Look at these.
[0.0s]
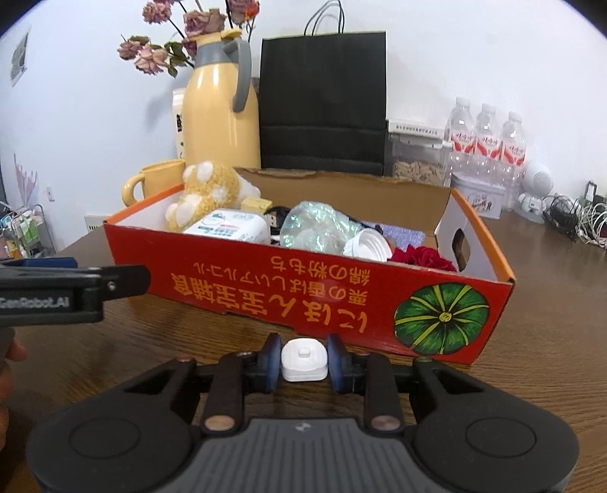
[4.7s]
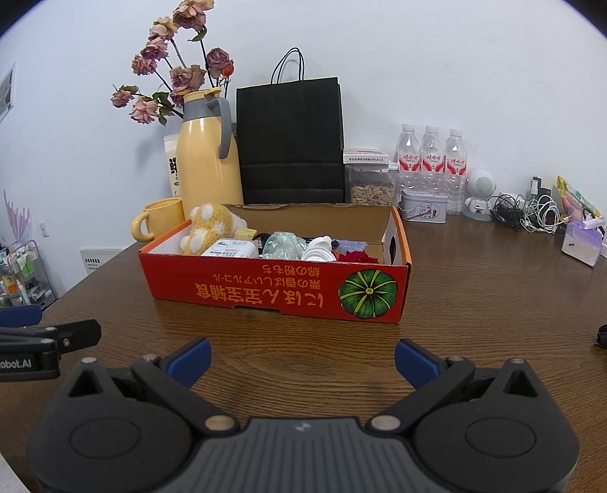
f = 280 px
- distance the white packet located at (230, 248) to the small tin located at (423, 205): 44.6 cm.
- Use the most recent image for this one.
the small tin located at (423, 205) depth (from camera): 58.0 cm.
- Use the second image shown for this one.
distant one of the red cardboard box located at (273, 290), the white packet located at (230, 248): The white packet.
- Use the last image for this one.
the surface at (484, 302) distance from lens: 31.0 cm.
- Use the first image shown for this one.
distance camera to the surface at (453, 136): 46.6 cm.
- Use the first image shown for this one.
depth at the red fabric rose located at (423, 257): 17.6 cm.
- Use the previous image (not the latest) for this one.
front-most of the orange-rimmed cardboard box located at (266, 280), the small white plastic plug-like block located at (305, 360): The small white plastic plug-like block.
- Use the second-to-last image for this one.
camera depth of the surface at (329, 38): 39.4 cm.
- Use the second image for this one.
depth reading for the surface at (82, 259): 108.9 cm.
